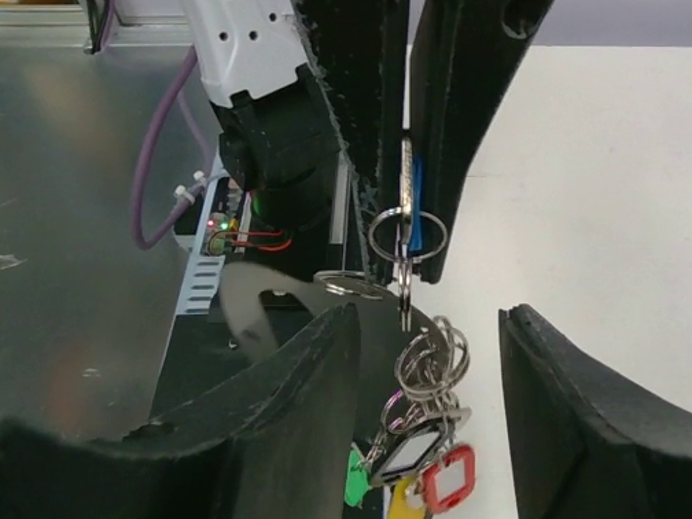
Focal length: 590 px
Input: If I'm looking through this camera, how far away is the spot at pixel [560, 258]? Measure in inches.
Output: 19.2 inches.
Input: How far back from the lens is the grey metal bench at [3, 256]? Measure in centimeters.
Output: 55.0 centimeters.
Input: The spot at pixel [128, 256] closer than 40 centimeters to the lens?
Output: No.
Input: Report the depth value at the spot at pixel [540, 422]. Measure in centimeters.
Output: 9.2 centimeters.
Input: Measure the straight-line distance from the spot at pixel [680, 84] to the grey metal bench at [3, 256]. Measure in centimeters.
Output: 68.5 centimeters.
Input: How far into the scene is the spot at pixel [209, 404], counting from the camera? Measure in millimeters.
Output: 89 millimeters.
